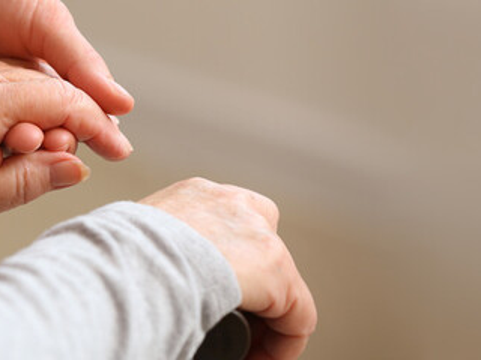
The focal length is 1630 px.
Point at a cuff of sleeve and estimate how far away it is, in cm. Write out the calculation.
Pixel: (194, 257)
Edge pixels: (131, 201), (238, 306)
Size in pixels = sqrt((238 - 131)^2 + (306 - 201)^2) = 150 px
True size ≈ 8.5 cm
Distance = focal length * true size / size in pixels = 1630 * 8.5 / 150 = 92.4 cm
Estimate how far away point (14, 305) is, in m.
0.865
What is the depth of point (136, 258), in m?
0.912
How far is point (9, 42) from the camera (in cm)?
135.5
